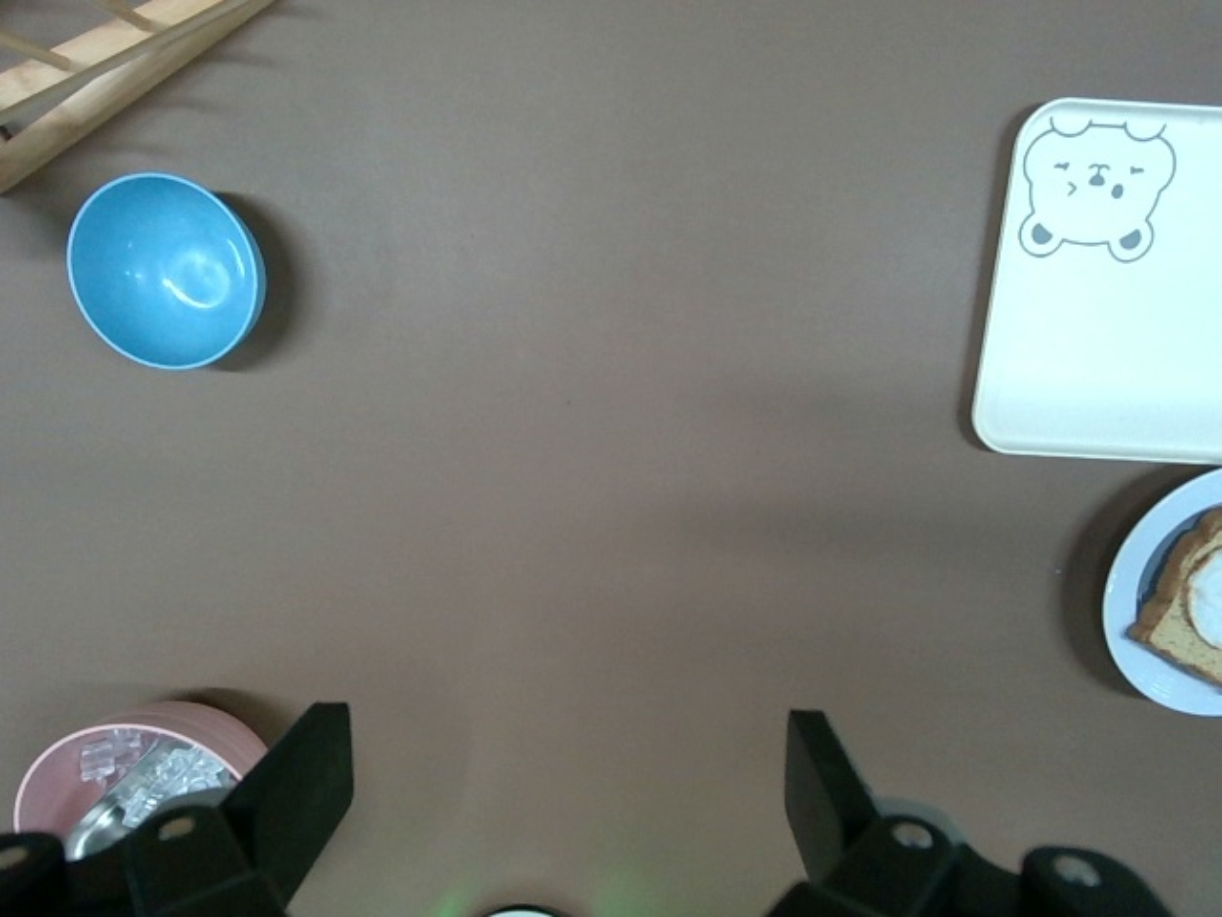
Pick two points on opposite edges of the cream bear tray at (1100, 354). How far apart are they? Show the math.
Physical span: about 27.1 cm
Edges: (1096, 457), (1112, 102)
Span in pixels = sqrt((1112 - 1096)^2 + (457 - 102)^2) = 355 px
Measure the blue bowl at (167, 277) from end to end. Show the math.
Physical span: about 13.5 cm
Edges: (99, 334), (228, 206)
Span in pixels = sqrt((228 - 99)^2 + (334 - 206)^2) = 182 px
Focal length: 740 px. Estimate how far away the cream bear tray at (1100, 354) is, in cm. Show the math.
Depth = focal length * physical span / span in pixels = 740 * 27.1 / 355 = 56.5 cm
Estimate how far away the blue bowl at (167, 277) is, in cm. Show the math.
Depth = focal length * physical span / span in pixels = 740 * 13.5 / 182 = 54.9 cm
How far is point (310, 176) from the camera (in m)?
0.55
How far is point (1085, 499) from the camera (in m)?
0.61
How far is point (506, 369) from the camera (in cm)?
58.6
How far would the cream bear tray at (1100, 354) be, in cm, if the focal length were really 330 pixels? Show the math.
Depth = focal length * physical span / span in pixels = 330 * 27.1 / 355 = 25.2 cm
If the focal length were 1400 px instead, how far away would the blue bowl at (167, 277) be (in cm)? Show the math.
Depth = focal length * physical span / span in pixels = 1400 * 13.5 / 182 = 103.8 cm
